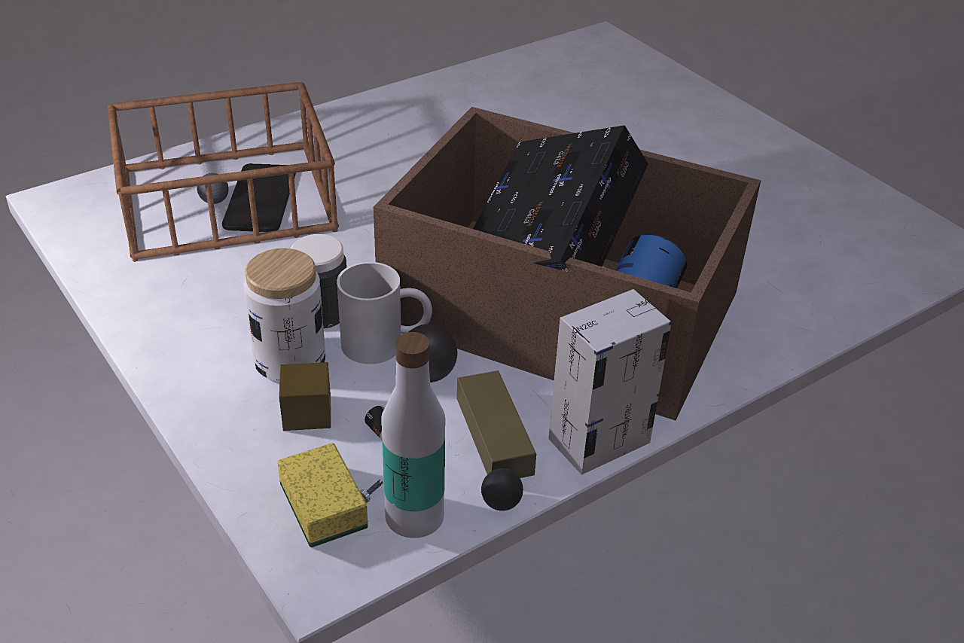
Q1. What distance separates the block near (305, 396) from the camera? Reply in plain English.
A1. The camera's distance to the block near (305, 396) comes out to 4 ft.

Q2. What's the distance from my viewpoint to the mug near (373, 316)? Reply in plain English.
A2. The mug near (373, 316) appears at a camera distance of 4 ft.

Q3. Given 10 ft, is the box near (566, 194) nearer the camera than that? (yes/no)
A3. Yes

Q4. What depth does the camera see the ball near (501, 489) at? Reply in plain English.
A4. Judging by eye, the ball near (501, 489) is 4 ft from the camera.

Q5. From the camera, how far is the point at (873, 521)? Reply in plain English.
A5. The point at (873, 521) appears at a camera distance of 7 ft.

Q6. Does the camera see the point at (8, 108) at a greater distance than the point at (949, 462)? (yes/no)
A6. Yes

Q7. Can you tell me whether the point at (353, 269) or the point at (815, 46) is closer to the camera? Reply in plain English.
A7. Looking at the point at (353, 269) and the point at (815, 46), what sits nearer the lens is the point at (353, 269).

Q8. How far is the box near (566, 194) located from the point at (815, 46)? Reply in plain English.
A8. distance from the box near (566, 194) to the point at (815, 46) is roughly 9 ft

